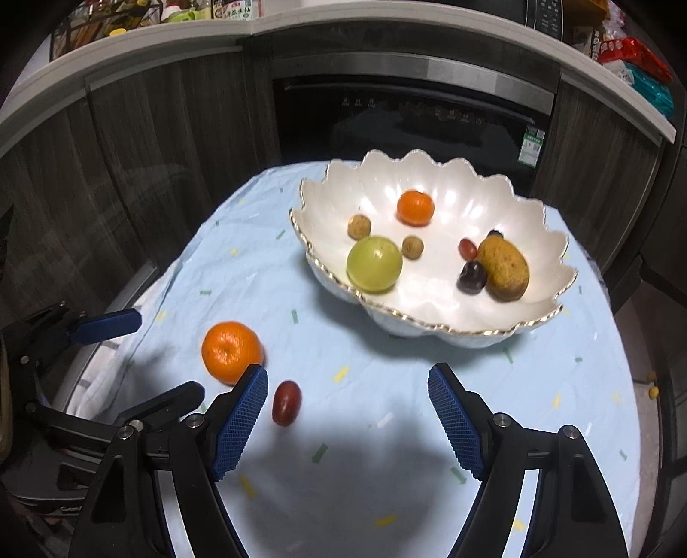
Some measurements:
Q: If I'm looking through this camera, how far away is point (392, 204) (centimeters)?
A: About 31.8 centimeters
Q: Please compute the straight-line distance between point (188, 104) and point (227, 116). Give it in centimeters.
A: About 11.3 centimeters
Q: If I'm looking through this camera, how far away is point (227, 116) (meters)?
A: About 0.407 meters
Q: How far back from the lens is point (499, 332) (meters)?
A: About 0.134 meters
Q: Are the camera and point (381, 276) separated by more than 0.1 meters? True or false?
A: True
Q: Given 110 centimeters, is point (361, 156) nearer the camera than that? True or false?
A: True
